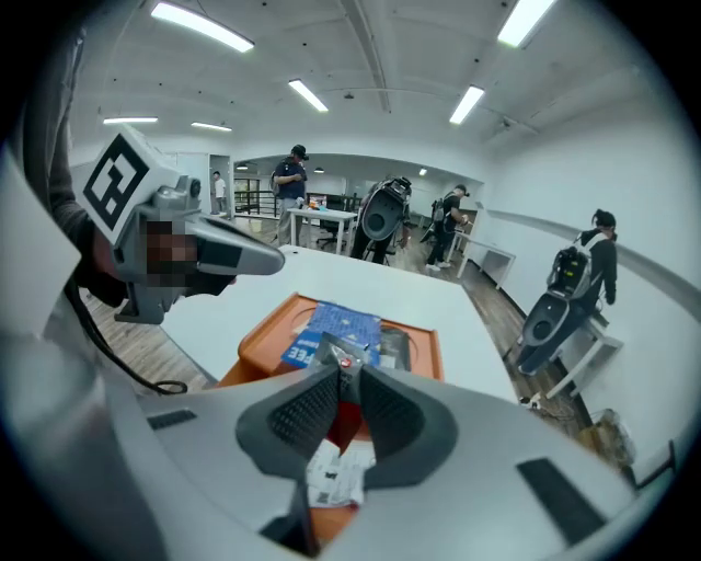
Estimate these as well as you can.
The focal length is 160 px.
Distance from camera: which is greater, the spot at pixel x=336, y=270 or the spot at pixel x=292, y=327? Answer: The spot at pixel x=336, y=270.
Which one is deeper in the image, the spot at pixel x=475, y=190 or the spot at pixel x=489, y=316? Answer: The spot at pixel x=475, y=190.
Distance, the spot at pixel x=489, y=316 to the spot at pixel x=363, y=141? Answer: 14.9 ft.
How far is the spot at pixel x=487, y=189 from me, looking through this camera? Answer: 9.9 ft.
